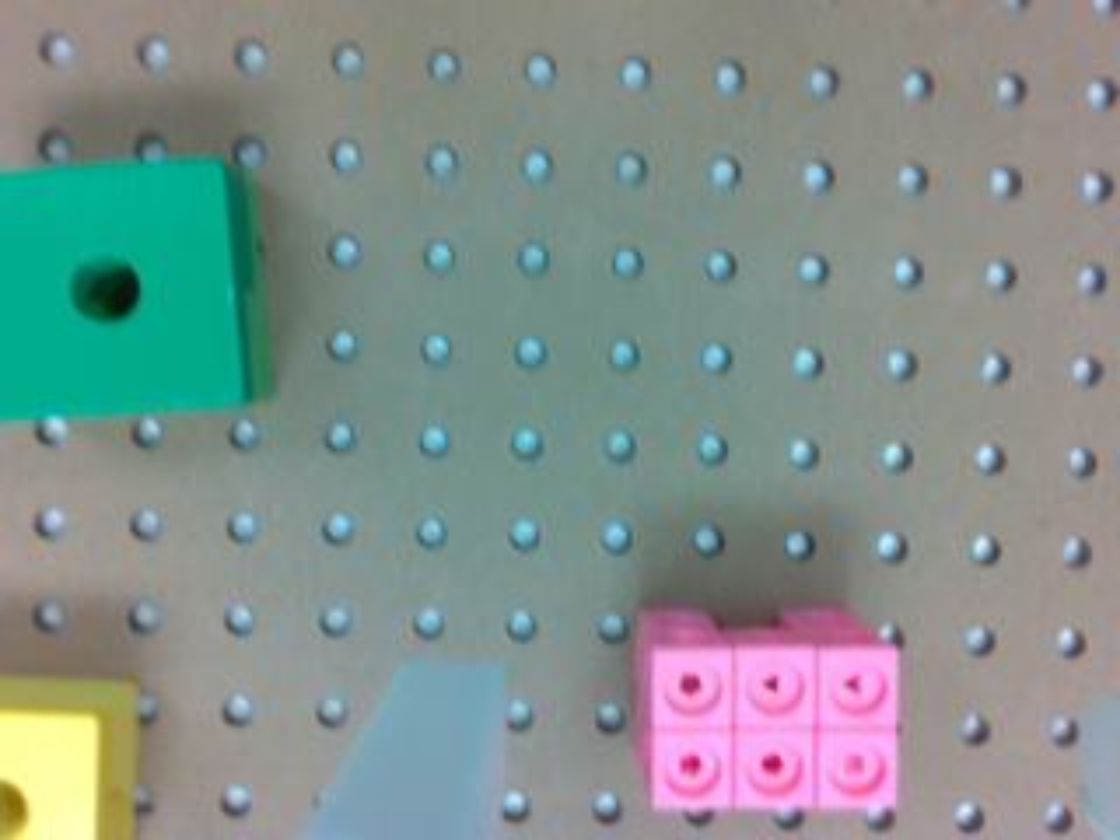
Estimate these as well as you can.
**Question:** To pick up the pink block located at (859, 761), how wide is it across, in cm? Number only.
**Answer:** 1.9

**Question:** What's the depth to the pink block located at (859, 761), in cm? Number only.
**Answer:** 26.1

